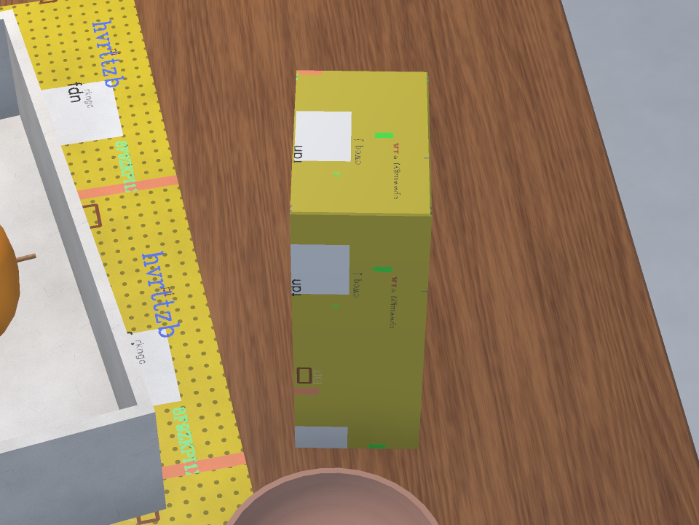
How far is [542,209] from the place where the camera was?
1013mm

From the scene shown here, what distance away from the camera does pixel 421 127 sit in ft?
2.671

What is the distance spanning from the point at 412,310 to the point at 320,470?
95mm

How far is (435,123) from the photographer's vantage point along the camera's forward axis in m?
1.060

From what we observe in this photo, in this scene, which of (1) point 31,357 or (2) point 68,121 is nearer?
(1) point 31,357

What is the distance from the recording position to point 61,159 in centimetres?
92.9

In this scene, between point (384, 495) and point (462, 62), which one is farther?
point (462, 62)

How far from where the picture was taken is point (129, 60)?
109.5cm

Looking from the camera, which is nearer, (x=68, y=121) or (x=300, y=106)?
(x=300, y=106)

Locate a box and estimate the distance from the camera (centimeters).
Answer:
(360, 257), 79.6 centimeters

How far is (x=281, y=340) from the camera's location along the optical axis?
3.105 ft

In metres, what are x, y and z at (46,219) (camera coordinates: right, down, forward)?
(-0.167, -0.023, 1.000)

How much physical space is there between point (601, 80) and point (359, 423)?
1.304 m

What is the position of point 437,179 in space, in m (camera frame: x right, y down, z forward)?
(0.050, -0.047, 1.029)

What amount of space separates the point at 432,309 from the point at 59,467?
234mm

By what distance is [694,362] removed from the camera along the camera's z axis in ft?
6.007

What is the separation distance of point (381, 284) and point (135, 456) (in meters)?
0.140

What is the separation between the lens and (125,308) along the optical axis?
0.960 meters
